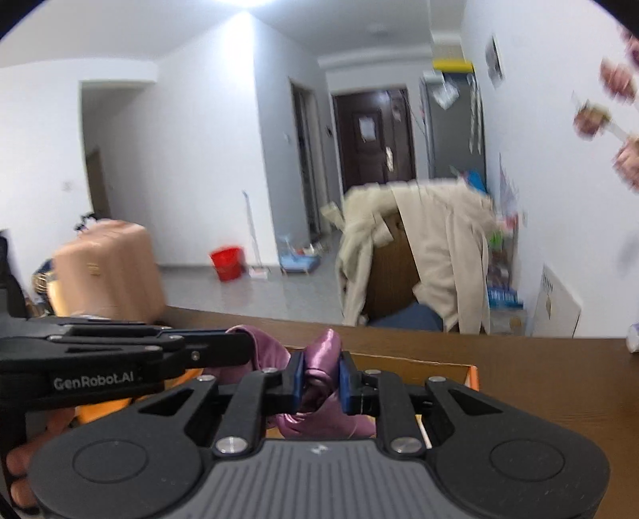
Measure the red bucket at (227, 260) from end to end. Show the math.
Real span ≈ 34.0 cm
Edges: (224, 247), (234, 279)
Span in pixels = √((234 - 224)² + (279 - 247)²) = 34 px
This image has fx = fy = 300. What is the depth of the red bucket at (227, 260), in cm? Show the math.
Depth = focal length · real span / span in pixels = 300 · 34.0 / 34 = 300.0 cm
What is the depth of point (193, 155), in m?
2.65
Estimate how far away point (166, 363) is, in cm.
10.3
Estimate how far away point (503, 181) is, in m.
1.69
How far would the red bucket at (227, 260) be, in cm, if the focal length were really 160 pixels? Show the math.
Depth = focal length · real span / span in pixels = 160 · 34.0 / 34 = 160.0 cm
